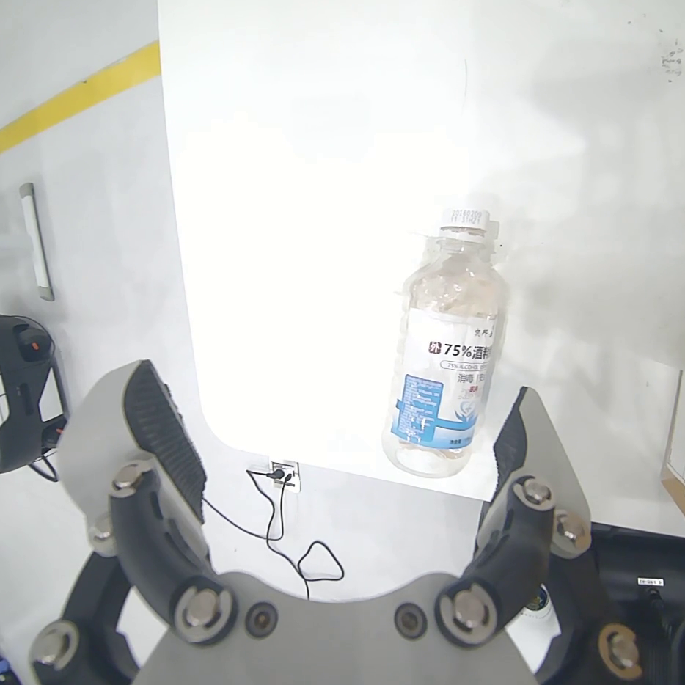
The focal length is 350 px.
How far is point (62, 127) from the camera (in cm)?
122.3
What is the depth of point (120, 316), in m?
1.326
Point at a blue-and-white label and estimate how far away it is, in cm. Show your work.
Position in the image: (448, 352)
Endpoints: (432, 447), (452, 317)
Span in pixels = √((452 − 432)² + (447 − 317)²) = 132 px
Real span ≈ 8.7 cm
Depth = focal length × real span / span in pixels = 350 × 8.7 / 132 = 23.1 cm
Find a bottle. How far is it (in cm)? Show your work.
Position in the image: (455, 295)
Endpoints: (420, 475), (470, 209)
Span in pixels = √((470 − 420)² + (475 − 209)²) = 271 px
Real span ≈ 17.8 cm
Depth = focal length × real span / span in pixels = 350 × 17.8 / 271 = 23.0 cm
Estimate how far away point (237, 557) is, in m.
1.337
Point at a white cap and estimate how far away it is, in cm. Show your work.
Position in the image: (464, 220)
Endpoints: (442, 218), (488, 221)
Span in pixels = √((488 − 442)² + (221 − 218)²) = 46 px
Real span ≈ 2.8 cm
Depth = focal length × real span / span in pixels = 350 × 2.8 / 46 = 21.3 cm
